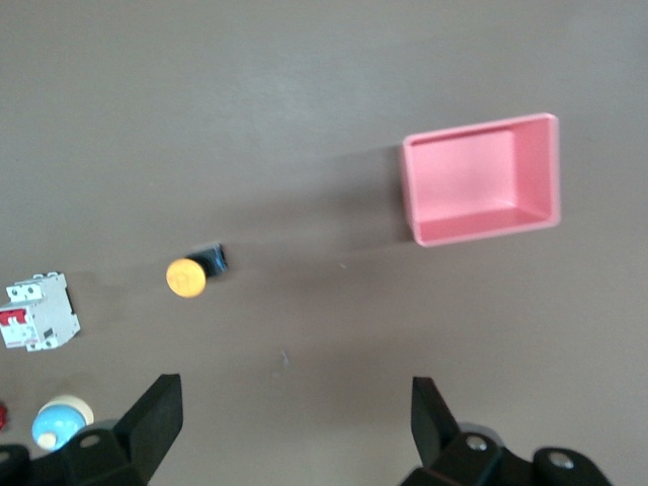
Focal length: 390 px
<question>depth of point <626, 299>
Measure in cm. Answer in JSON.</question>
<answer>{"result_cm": 49.2}</answer>
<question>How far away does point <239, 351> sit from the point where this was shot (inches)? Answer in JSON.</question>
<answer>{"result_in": 19.4}</answer>
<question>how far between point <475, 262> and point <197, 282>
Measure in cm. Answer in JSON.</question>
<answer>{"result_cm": 32.1}</answer>
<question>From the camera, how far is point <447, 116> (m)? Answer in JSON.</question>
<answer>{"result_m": 0.434}</answer>
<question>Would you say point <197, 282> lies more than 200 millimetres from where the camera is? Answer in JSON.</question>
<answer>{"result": true}</answer>
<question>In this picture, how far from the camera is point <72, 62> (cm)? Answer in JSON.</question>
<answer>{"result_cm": 40.9}</answer>
